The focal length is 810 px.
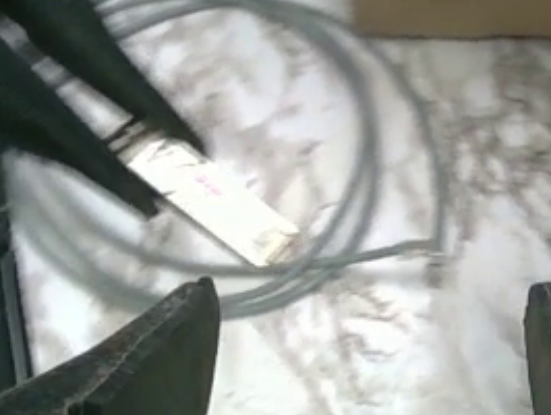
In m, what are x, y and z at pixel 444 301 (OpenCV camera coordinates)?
(0.111, 0.062, 0.524)

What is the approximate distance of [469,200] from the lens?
0.56 metres

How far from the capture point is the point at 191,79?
0.65 m

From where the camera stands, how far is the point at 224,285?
557 millimetres

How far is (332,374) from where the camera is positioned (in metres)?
0.52

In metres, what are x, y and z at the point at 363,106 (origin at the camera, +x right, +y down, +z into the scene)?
(0.067, -0.075, 0.604)

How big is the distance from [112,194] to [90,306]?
36.0 centimetres

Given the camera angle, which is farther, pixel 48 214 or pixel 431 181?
pixel 48 214

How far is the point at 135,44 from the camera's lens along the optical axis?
672mm

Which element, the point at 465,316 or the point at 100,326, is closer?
the point at 465,316

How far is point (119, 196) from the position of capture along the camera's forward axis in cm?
22.3

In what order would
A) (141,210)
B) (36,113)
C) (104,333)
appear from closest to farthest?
(36,113), (141,210), (104,333)

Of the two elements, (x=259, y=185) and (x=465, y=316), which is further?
(x=259, y=185)

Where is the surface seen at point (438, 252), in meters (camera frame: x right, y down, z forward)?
(0.110, 0.030, 0.541)

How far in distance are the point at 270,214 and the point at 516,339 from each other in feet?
1.11

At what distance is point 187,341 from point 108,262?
456mm

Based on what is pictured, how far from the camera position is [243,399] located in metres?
0.52

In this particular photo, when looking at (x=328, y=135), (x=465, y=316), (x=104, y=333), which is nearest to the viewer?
(x=465, y=316)

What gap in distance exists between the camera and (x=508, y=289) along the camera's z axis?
521 millimetres

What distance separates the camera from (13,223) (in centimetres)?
60.8

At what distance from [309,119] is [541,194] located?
18.0 cm

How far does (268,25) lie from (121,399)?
1.904 feet

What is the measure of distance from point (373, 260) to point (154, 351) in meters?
0.44
